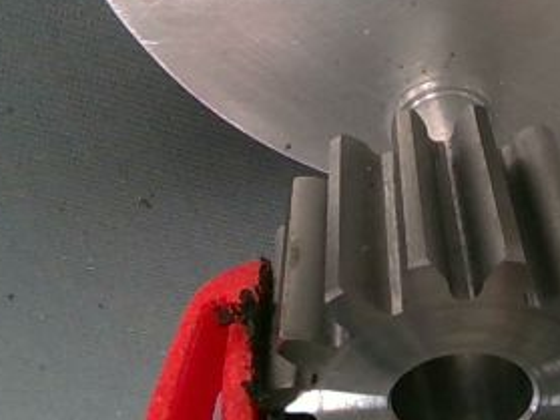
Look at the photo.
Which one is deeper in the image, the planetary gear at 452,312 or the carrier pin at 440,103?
the carrier pin
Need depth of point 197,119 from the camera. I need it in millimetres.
127 mm
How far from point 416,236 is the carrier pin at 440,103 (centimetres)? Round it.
5 cm
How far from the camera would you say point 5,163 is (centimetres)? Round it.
13 cm
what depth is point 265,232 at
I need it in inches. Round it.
6 in
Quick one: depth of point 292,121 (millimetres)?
124 mm
